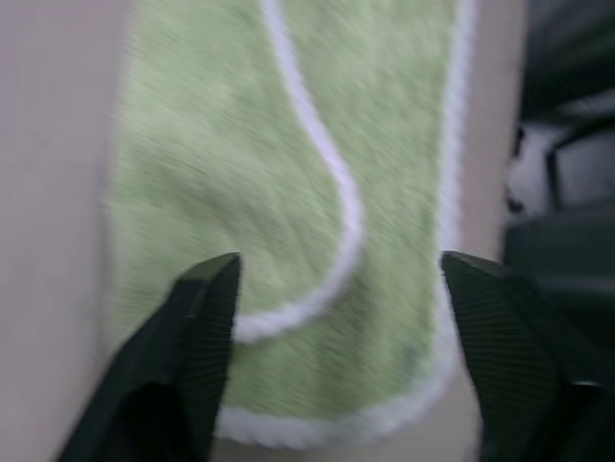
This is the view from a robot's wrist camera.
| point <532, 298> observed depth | 7.1 cm |
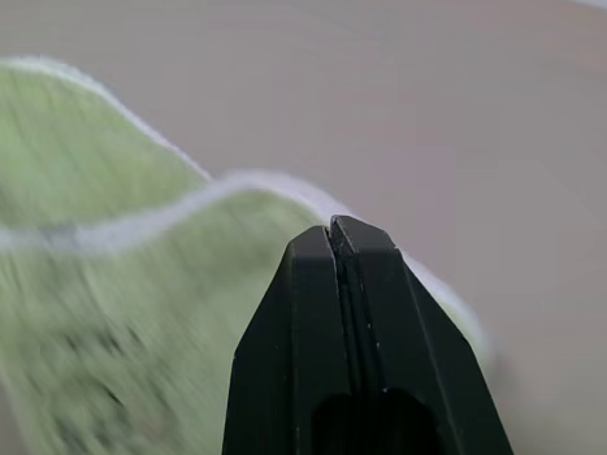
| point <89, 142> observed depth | 22.6 cm |
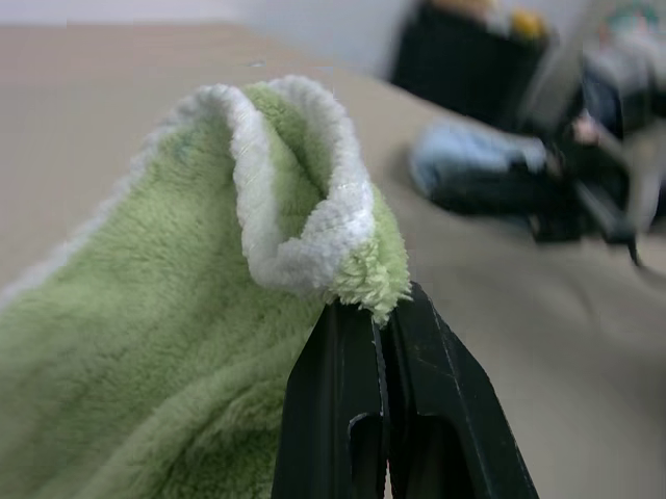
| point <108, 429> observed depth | 10.2 cm |
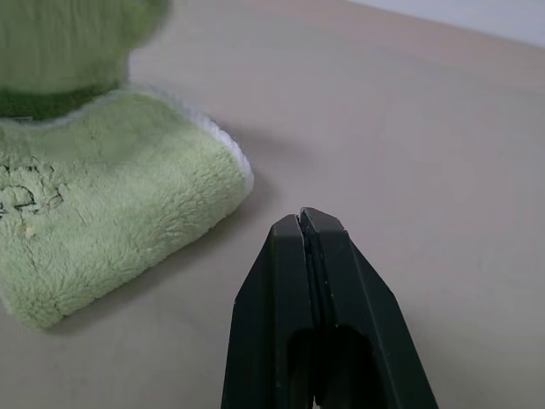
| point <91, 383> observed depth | 12.7 cm |
